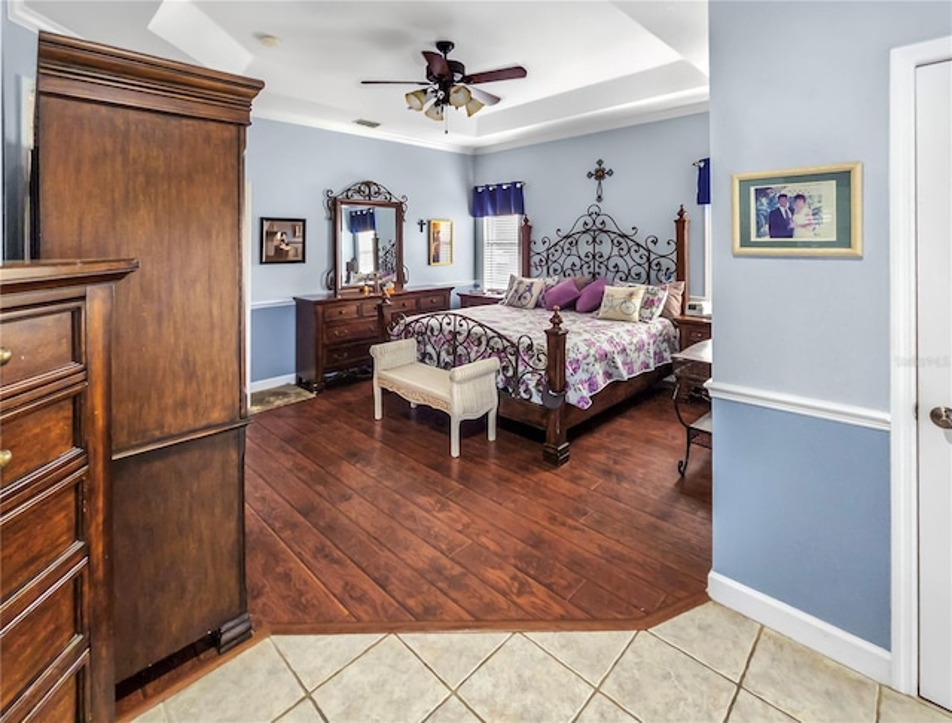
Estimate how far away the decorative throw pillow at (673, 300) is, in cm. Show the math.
Endpoints: (675, 281), (671, 319)
Actual size ≈ 38.0 cm
Size in pixels = √((675 - 671)² + (319 - 281)²) = 38 px
Focal length ≈ 540 px
Distance from the camera = focal length · actual size / size in pixels = 540 · 38.0 / 38 = 540.0 cm
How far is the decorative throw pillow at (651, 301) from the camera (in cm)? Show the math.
Endpoints: (658, 286), (648, 322)
Actual size ≈ 36.2 cm
Size in pixels = √((658 - 648)² + (322 - 286)²) = 37 px
Distance from the camera = focal length · actual size / size in pixels = 540 · 36.2 / 37 = 528.3 cm
